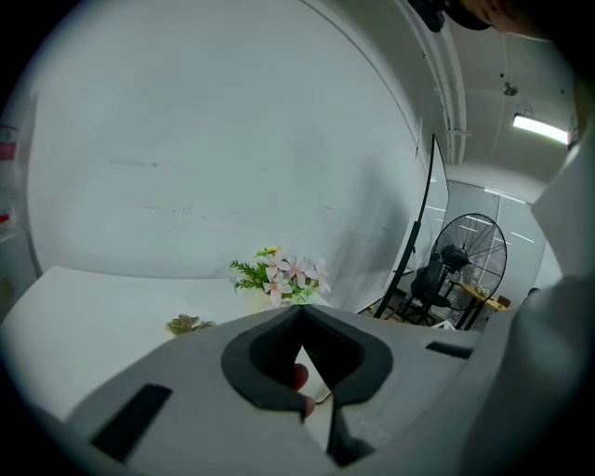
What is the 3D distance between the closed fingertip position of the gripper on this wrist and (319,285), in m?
0.181

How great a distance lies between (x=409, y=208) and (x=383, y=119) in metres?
1.243

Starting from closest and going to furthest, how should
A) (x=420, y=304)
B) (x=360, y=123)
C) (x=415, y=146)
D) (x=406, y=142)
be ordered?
(x=360, y=123), (x=406, y=142), (x=415, y=146), (x=420, y=304)

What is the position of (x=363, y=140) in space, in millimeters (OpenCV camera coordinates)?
(368, -562, 679)

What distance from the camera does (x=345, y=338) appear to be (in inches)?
2.45

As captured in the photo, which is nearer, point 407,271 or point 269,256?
point 269,256

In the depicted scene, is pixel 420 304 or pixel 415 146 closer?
pixel 415 146

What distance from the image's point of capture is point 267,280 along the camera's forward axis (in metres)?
0.284

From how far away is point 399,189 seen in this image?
3.806 ft

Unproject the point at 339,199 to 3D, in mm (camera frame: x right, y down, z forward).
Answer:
(209, -199, 702)

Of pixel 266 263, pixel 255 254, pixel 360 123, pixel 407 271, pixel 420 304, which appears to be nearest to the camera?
pixel 266 263

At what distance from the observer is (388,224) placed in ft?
3.937

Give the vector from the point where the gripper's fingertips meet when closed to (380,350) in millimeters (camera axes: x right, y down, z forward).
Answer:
(29, -2, -62)

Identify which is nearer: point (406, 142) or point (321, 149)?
point (321, 149)

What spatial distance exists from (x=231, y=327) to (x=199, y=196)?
0.422 m

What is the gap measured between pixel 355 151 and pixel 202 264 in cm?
88.4

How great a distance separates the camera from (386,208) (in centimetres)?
107.9

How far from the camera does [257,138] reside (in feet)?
1.297

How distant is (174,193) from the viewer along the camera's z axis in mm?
310

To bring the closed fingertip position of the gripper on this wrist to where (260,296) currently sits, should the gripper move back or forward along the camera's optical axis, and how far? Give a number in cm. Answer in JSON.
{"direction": "forward", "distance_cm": 20.6}

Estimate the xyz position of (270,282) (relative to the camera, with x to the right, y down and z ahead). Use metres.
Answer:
(-0.059, 0.089, 0.270)

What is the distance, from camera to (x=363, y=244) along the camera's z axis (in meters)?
1.004

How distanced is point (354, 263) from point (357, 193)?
0.522m

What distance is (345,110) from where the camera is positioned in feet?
1.792

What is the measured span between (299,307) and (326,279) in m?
0.807

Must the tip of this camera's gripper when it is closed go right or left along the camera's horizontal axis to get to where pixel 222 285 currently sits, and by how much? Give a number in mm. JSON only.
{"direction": "left", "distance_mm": 241}

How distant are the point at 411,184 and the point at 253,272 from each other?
6.389 ft
